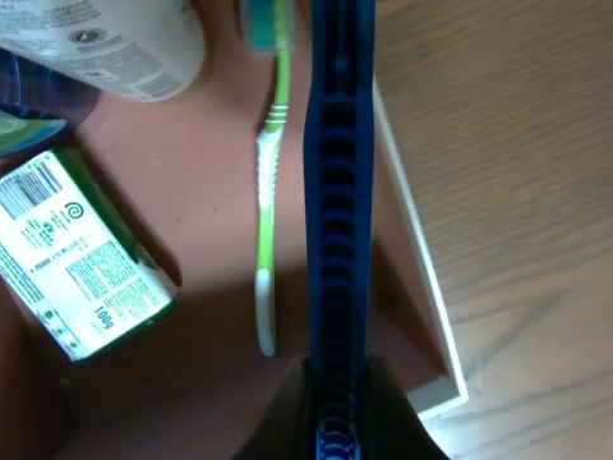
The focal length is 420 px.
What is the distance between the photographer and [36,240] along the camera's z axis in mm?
187

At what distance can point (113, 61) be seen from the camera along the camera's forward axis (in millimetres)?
116

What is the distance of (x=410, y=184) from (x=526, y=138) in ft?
0.23

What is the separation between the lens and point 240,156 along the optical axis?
0.21 metres

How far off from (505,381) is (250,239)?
17.6 cm

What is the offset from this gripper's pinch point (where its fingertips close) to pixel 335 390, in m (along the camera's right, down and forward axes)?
(0.001, -0.006, -0.022)

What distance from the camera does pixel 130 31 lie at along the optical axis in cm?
10.3

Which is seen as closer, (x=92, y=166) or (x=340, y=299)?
(x=340, y=299)

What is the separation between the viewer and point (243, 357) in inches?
9.11

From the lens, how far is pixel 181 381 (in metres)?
0.23

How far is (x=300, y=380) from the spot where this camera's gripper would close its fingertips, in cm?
1.7

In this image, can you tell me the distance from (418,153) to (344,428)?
17.2 centimetres

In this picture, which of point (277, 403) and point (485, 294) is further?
point (485, 294)

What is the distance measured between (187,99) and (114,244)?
7.7cm

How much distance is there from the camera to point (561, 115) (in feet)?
0.71

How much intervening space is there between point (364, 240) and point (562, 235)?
0.708 feet

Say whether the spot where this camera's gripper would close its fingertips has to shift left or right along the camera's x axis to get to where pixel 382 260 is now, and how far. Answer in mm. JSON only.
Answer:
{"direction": "right", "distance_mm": 35}

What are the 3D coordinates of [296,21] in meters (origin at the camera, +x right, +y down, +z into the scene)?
(-0.004, -0.101, 0.200)

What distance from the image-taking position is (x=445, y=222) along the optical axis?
0.738 feet

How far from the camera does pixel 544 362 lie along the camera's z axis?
245mm

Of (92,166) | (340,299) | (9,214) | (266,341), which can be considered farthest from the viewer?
(266,341)

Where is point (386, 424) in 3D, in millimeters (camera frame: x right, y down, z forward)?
(12, 30, 63)

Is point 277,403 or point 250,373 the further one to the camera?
point 250,373

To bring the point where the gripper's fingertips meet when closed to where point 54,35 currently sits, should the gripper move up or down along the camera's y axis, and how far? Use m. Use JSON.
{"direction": "up", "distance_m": 0.076}

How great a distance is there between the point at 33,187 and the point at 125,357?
99 millimetres

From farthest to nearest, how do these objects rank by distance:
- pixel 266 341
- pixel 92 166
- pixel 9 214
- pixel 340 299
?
pixel 266 341 → pixel 92 166 → pixel 9 214 → pixel 340 299

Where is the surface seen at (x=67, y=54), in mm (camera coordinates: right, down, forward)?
(-59, -43, 105)
